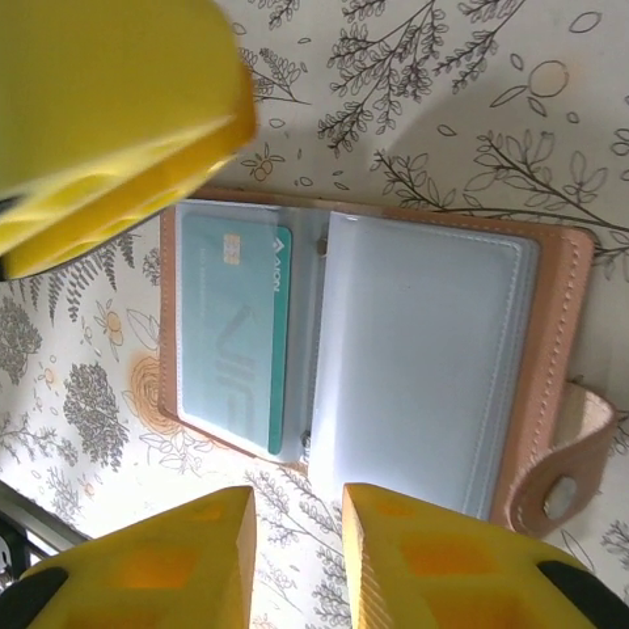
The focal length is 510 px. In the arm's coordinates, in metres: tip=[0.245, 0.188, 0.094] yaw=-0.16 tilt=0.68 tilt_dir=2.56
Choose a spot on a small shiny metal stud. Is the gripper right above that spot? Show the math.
Small shiny metal stud: pixel (561, 494)
Where the gripper would land: (445, 396)
Gap right in the image ≈ 0.034 m
Gap up in the image ≈ -0.018 m
Image right, in the arm's axes = (cos(yaw), sin(yaw)) = (cos(-0.16), sin(-0.16)) = (0.987, -0.159)
Image up, in the arm's axes = (-sin(yaw), cos(yaw)) = (0.159, 0.987)
Move = gap right × image right + gap up × image up = 0.034 × (0.987, -0.159) + (-0.018) × (0.159, 0.987) = (0.031, -0.023) m
Goal = tip + move = (0.245, 0.188) + (0.031, -0.023) = (0.276, 0.165) m
Distance to move = √(0.031² + (-0.023)²) = 0.039 m
Lined up (within 0.02 m)? 0.039 ≥ 0.02, so no
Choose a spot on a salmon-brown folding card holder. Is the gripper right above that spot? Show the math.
Salmon-brown folding card holder: pixel (384, 346)
Where the gripper would land: (445, 396)
Gap right in the image ≈ -0.018 m
Gap up in the image ≈ 0.013 m
Image right, in the arm's axes = (cos(yaw), sin(yaw)) = (cos(-0.16), sin(-0.16)) = (0.987, -0.159)
Image up, in the arm's axes = (-sin(yaw), cos(yaw)) = (0.159, 0.987)
Move = gap right × image right + gap up × image up = -0.018 × (0.987, -0.159) + 0.013 × (0.159, 0.987) = (-0.016, 0.016) m
Goal = tip + move = (0.245, 0.188) + (-0.016, 0.016) = (0.229, 0.204) m
Distance to move = √((-0.016)² + 0.016²) = 0.023 m
Lined up (within 0.02 m)? 0.023 ≥ 0.02, so no
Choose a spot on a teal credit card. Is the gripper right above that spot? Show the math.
Teal credit card: pixel (232, 261)
Where the gripper would land: (445, 396)
Gap right in the image ≈ -0.079 m
Gap up in the image ≈ 0.038 m
Image right, in the arm's axes = (cos(yaw), sin(yaw)) = (cos(-0.16), sin(-0.16)) = (0.987, -0.159)
Image up, in the arm's axes = (-sin(yaw), cos(yaw)) = (0.159, 0.987)
Move = gap right × image right + gap up × image up = -0.079 × (0.987, -0.159) + 0.038 × (0.159, 0.987) = (-0.072, 0.050) m
Goal = tip + move = (0.245, 0.188) + (-0.072, 0.050) = (0.173, 0.238) m
Distance to move = √((-0.072)² + 0.050²) = 0.088 m
Lined up (within 0.02 m)? 0.088 ≥ 0.02, so no
